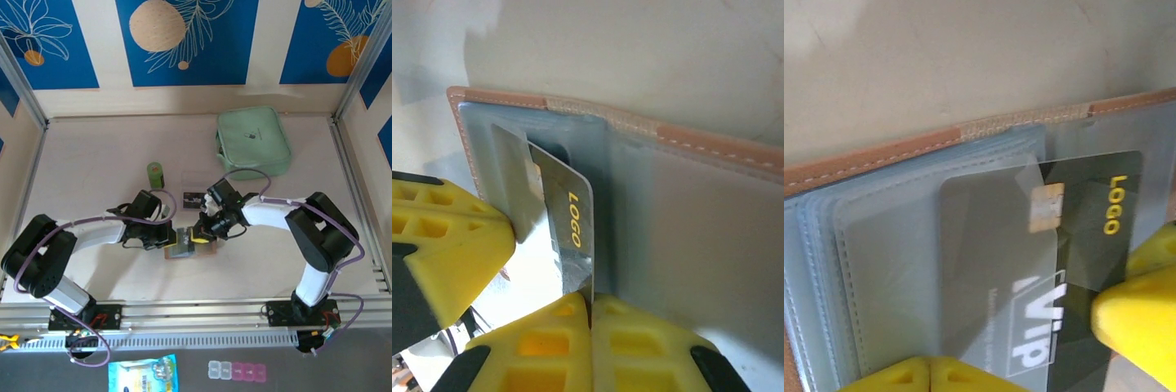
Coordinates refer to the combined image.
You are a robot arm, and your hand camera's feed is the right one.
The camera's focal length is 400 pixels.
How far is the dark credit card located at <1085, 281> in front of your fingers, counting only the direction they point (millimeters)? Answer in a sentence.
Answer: Measured along the approach axis, the fingertips are short of the dark credit card located at <1085, 281> by 24 millimeters.
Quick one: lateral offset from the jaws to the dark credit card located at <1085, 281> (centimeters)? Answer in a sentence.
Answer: The lateral offset of the dark credit card located at <1085, 281> from the gripper fingertips is 4.3 centimeters to the right.
